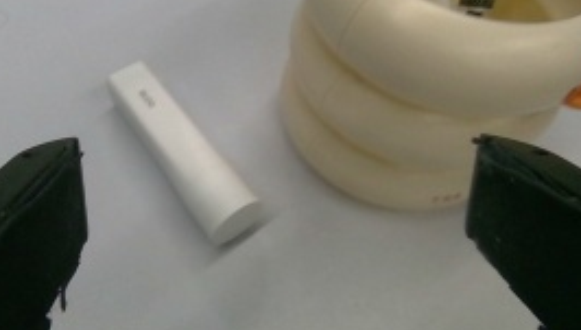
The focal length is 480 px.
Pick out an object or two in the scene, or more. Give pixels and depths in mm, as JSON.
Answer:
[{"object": "short white tube", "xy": [184, 151], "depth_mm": 187}]

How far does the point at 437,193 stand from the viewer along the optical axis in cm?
18.9

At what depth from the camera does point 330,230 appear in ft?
0.667

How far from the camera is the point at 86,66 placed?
228 mm

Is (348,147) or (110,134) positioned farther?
(110,134)

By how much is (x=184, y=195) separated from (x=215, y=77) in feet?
0.250

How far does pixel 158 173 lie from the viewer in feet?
0.672

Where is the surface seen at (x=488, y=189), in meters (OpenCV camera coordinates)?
(0.037, 0.004, 0.096)

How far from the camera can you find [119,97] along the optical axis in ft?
0.660

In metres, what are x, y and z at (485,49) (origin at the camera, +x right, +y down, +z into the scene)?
(0.051, -0.031, 0.130)

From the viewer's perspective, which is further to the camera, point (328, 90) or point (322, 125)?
point (322, 125)

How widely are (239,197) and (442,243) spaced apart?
0.291ft

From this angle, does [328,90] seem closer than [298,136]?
Yes

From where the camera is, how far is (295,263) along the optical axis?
19.4 centimetres

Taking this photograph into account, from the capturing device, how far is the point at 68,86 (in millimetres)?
220

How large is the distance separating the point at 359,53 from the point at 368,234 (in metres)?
0.089

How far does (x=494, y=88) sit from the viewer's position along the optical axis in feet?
0.442

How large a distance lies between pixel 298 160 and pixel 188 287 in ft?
0.242
